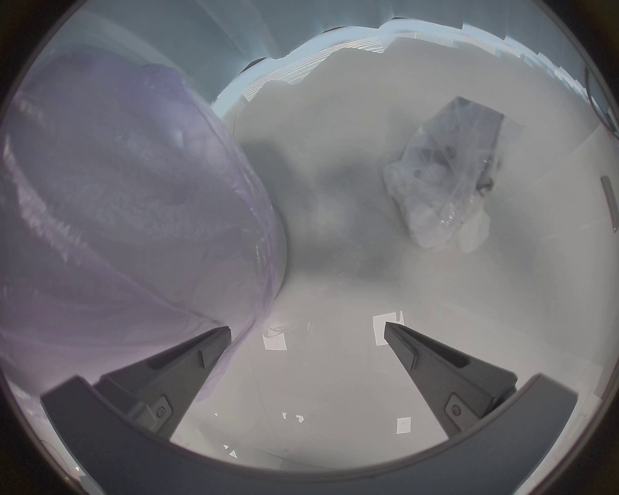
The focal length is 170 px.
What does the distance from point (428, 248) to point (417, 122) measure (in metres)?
0.162

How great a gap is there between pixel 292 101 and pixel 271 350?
0.403 metres

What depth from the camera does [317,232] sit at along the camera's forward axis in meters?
0.192

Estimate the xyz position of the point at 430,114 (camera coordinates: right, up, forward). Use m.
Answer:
(0.162, 0.176, 0.151)

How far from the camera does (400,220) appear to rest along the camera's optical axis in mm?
158

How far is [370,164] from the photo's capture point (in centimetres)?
17.7

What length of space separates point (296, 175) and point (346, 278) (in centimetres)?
14.8

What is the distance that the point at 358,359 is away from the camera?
0.157 meters

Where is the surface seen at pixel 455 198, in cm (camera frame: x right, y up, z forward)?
(10.3, 3.5, 9.1)

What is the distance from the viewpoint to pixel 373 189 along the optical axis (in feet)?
0.567

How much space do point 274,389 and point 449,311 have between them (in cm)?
24.0

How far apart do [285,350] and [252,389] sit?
106mm

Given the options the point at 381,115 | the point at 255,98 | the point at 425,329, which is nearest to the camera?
the point at 425,329

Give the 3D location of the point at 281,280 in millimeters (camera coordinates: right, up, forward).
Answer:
(-33, -40, 200)

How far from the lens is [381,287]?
6.27 inches

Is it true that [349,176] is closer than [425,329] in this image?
No

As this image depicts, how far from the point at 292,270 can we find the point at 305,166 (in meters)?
0.138

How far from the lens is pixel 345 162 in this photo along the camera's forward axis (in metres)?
0.189

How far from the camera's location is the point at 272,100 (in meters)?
0.264

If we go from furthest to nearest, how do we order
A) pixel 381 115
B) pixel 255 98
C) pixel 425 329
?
pixel 255 98
pixel 381 115
pixel 425 329

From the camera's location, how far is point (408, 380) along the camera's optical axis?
133 millimetres

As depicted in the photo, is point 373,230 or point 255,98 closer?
point 373,230

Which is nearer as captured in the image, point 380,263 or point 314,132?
point 380,263
